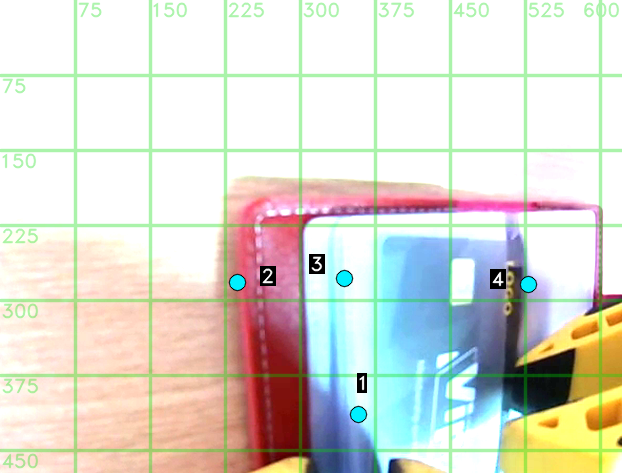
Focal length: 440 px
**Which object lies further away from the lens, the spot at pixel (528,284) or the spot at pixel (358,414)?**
spot at pixel (528,284)

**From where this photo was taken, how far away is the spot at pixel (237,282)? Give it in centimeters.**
8.6

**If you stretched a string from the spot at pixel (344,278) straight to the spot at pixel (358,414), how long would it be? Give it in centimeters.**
3.0

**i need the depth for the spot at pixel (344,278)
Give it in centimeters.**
8.8

